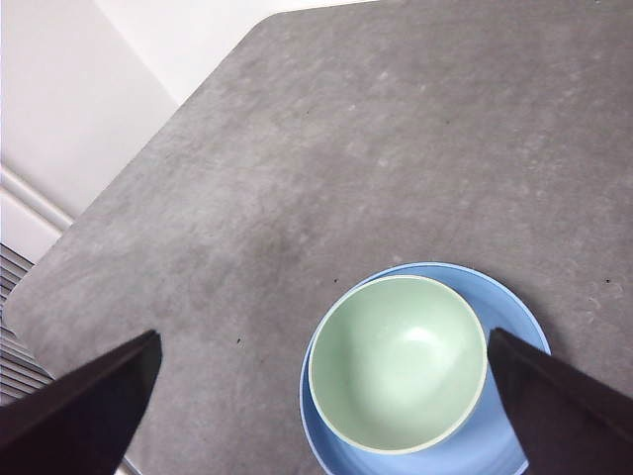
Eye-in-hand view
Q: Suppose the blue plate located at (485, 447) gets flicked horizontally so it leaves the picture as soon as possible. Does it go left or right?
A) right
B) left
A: A
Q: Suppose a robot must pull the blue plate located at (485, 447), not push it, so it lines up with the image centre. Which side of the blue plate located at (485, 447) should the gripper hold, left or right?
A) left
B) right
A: A
